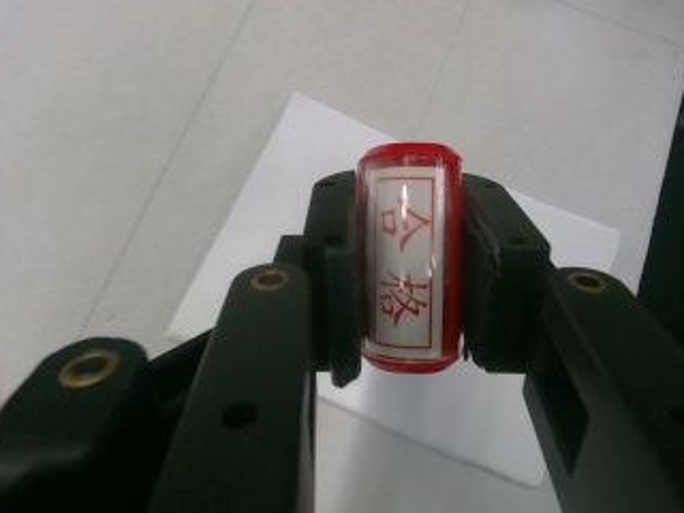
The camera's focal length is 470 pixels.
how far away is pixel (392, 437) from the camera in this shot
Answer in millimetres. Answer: 173
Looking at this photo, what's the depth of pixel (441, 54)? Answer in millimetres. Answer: 208
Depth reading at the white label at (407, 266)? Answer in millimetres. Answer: 96
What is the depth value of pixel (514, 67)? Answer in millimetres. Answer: 207
